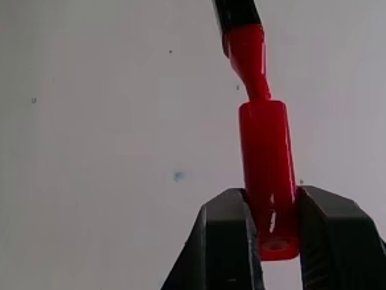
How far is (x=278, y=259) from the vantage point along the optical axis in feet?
0.329

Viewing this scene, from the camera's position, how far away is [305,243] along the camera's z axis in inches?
3.51

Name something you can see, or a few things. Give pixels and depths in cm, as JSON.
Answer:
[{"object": "cap", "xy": [267, 171], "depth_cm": 10.0}]

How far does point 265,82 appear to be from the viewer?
0.368ft

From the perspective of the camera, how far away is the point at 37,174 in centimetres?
16.4
